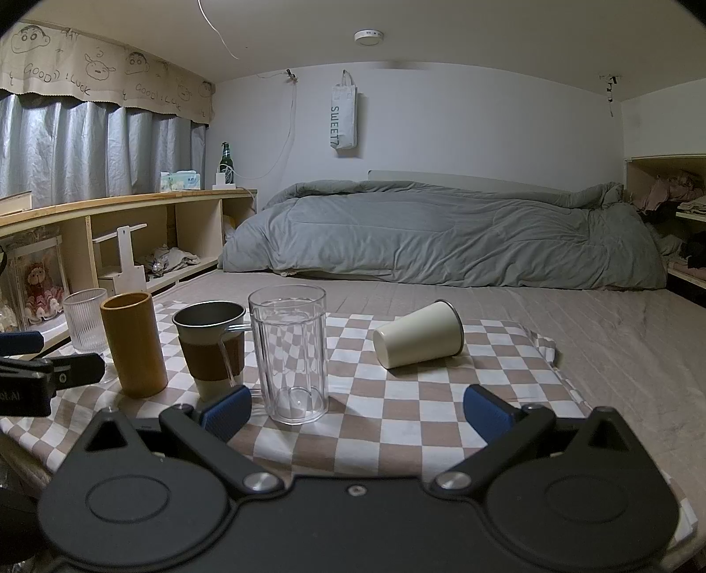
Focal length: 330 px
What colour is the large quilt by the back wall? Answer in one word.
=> Grey
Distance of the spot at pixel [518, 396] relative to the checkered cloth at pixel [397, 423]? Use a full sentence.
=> The spot at pixel [518, 396] lies at a distance from the checkered cloth at pixel [397, 423] of about 0.16 m.
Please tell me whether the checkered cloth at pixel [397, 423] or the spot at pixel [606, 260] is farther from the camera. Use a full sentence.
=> In this photo, of the checkered cloth at pixel [397, 423] and the spot at pixel [606, 260], the more distant one is the spot at pixel [606, 260].
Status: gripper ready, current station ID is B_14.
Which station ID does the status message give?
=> The station ID is B_14.
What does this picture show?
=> A gripper faces several cups on a brown and white checkered cloth, one of them lying on its side, with a quilt and shelves in the room behind.
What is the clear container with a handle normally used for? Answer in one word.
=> Drinking
